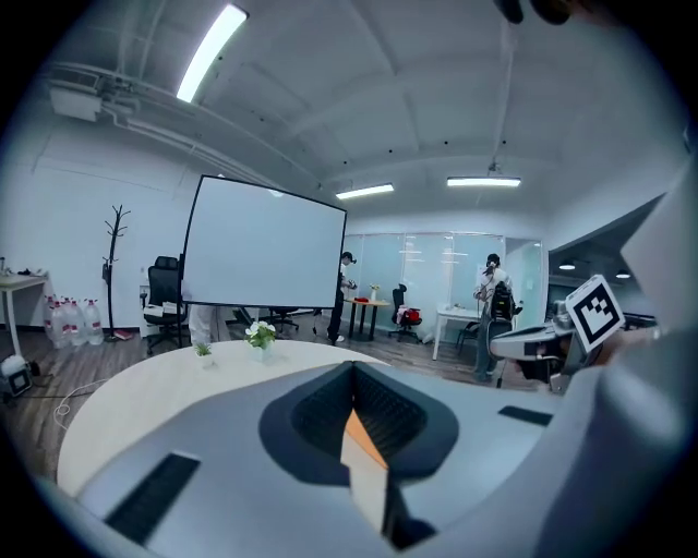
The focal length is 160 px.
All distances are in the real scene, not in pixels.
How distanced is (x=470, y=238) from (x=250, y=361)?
404.6 cm

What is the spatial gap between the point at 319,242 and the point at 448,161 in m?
3.184

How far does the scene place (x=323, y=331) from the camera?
3.223m

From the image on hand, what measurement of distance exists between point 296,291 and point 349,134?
10.105ft

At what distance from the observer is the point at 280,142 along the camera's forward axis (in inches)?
102.79

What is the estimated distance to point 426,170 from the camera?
113.93 inches

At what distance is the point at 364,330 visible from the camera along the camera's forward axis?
11.587ft

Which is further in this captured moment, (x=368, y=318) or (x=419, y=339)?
(x=368, y=318)

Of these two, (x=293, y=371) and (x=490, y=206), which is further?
(x=490, y=206)

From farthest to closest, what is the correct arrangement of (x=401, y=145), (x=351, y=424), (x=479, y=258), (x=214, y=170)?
1. (x=479, y=258)
2. (x=401, y=145)
3. (x=214, y=170)
4. (x=351, y=424)

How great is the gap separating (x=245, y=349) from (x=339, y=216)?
1.225 m

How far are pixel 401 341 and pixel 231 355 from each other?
301.5 centimetres

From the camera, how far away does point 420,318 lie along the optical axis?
10.143 feet

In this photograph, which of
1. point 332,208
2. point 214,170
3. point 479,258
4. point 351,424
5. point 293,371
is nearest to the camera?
point 351,424

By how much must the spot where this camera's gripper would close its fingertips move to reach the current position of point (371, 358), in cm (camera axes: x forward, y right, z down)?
(59.3, 9.3, 29.7)

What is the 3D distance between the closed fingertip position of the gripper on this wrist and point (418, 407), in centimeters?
5.9

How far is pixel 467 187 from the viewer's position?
298.5 centimetres

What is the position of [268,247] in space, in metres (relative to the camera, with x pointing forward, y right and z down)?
(1.113, -0.586, -0.244)

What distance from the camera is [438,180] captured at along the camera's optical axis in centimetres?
309.9

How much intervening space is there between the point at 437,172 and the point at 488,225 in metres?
1.559

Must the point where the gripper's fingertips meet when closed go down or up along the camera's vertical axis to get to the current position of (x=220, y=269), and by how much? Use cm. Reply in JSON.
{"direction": "up", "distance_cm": 13.3}

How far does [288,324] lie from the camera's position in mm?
3210

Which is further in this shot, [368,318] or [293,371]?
[368,318]

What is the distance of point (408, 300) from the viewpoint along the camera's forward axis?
11.539 feet

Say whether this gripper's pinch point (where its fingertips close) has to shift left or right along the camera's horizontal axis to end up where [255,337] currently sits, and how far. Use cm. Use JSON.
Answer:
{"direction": "left", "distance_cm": 34.5}

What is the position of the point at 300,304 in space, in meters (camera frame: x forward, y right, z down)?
(1.275, -0.390, 0.187)

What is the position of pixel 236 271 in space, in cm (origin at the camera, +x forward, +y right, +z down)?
(100.5, -78.3, -6.6)
